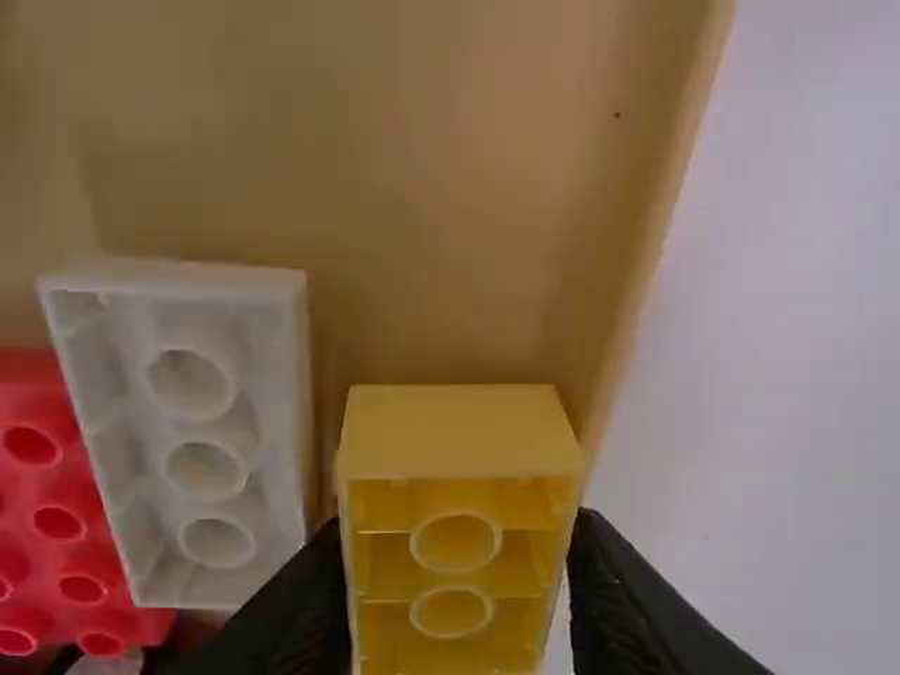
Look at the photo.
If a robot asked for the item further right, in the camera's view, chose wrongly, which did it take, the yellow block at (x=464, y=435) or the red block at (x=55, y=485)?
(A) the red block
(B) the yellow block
(A)
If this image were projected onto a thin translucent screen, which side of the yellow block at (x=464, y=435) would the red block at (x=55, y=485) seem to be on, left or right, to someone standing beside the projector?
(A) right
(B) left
(B)
